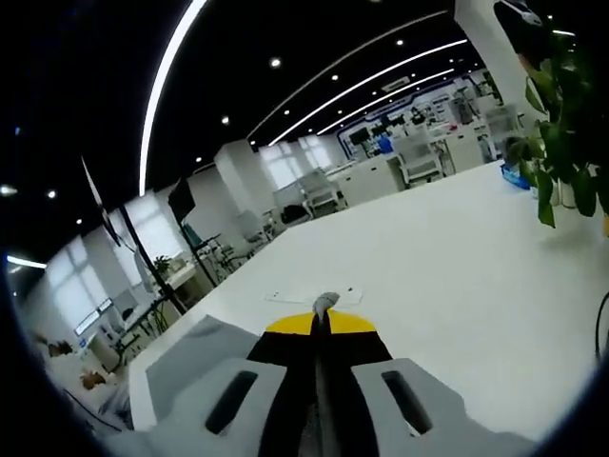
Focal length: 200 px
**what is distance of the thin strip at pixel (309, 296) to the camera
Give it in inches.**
The camera is 17.3 inches from the thin strip at pixel (309, 296).

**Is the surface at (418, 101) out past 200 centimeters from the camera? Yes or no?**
Yes.

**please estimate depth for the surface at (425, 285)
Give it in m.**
0.290 meters from the camera.

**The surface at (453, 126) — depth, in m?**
Somewhere near 1.950 meters.

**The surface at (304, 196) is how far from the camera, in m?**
The depth is 2.963 meters.

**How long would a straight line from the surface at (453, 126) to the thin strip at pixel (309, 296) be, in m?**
That's roughly 2.745 meters.

